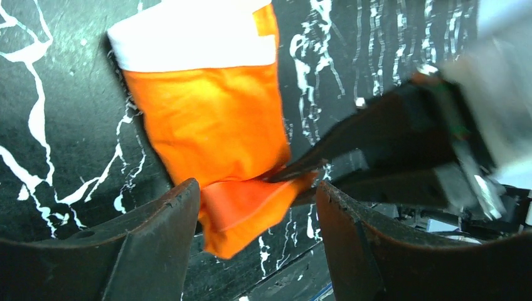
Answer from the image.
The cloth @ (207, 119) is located 5.4 centimeters from the end effector's fingertips.
